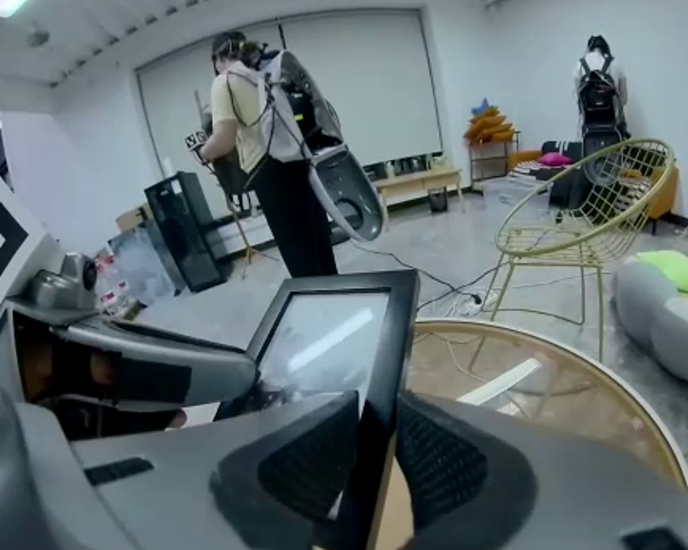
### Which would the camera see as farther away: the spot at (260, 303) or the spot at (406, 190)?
The spot at (406, 190)

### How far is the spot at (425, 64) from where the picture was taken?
~2.23 m

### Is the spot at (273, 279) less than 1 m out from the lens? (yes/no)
No

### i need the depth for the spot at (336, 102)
~2.34 m

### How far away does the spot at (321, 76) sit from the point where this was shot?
~2.20 m

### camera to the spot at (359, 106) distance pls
~2.40 m

